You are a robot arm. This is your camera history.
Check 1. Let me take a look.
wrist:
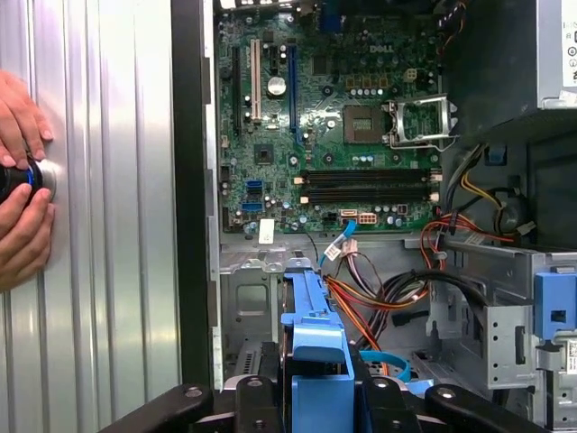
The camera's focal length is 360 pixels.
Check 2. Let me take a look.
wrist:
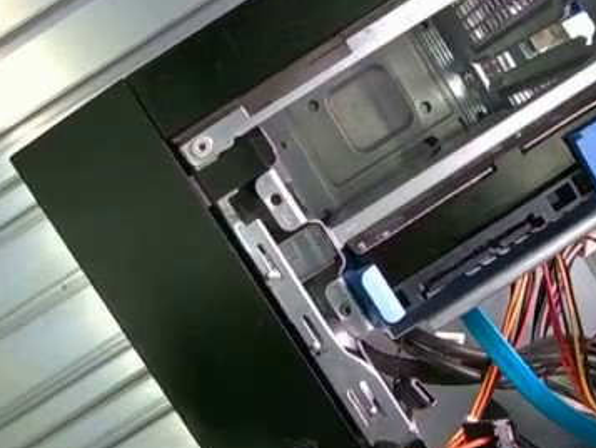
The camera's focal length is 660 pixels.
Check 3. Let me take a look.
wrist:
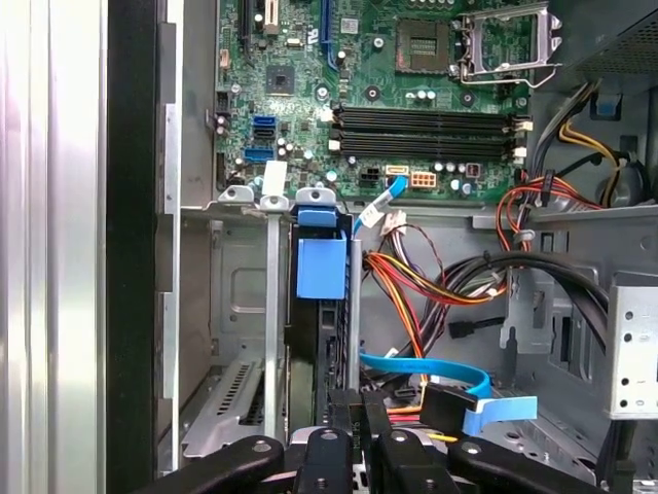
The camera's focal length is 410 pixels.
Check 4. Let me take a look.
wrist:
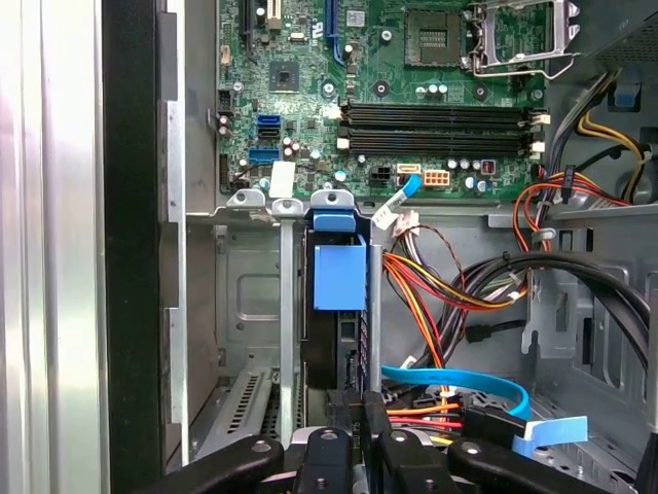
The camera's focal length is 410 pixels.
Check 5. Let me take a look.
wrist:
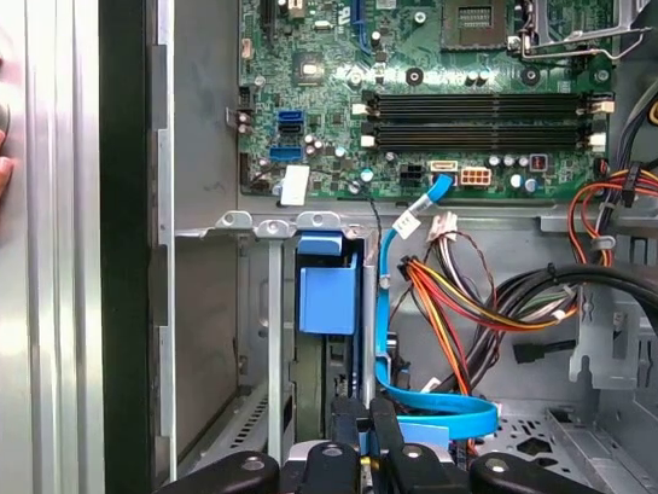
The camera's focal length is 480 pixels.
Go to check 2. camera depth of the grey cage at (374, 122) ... 0.335 metres
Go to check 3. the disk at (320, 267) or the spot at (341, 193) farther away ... the spot at (341, 193)
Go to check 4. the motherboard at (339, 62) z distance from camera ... 0.292 metres
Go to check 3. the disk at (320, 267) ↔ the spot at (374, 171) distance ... 0.154 metres
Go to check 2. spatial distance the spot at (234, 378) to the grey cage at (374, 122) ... 0.197 metres
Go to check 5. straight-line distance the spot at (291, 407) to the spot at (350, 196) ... 0.162 metres
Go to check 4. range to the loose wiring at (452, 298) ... 0.253 metres
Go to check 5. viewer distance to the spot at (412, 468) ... 0.107 metres
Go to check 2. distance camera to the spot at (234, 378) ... 0.169 metres
